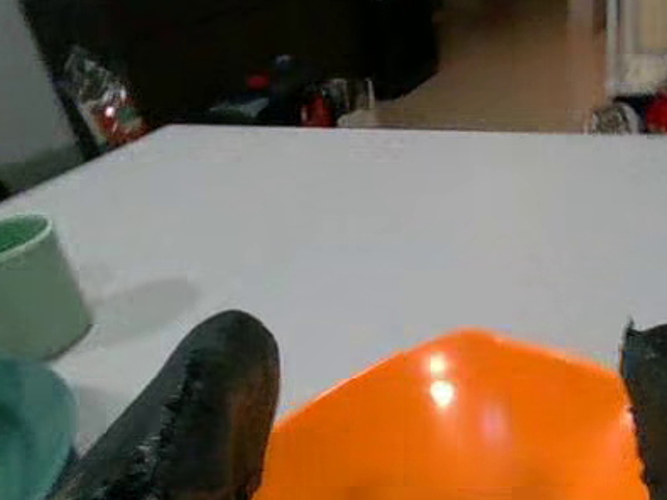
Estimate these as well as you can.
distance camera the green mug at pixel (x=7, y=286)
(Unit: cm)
Roughly 46.5 cm
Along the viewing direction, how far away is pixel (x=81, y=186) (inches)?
Roughly 33.7 in
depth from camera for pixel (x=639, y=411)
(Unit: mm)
Roughly 91 mm
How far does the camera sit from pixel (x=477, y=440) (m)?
Roughly 0.292 m
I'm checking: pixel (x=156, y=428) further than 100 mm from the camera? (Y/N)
N
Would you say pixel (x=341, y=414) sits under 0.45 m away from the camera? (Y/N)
Y
